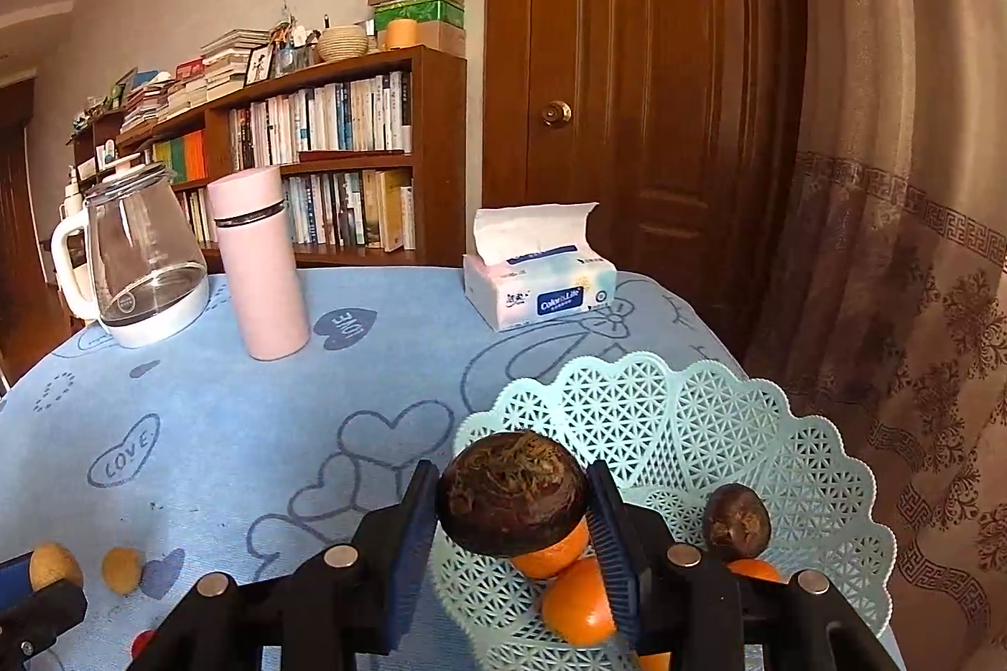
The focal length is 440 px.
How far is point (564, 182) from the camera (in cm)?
107.1
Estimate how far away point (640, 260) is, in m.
1.104
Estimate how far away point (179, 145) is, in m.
1.218
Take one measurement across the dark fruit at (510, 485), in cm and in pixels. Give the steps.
True size ≈ 3.3 cm
Edges: (507, 432), (516, 556)
Apparent size = √((516 - 507)² + (556 - 432)²) = 124 px
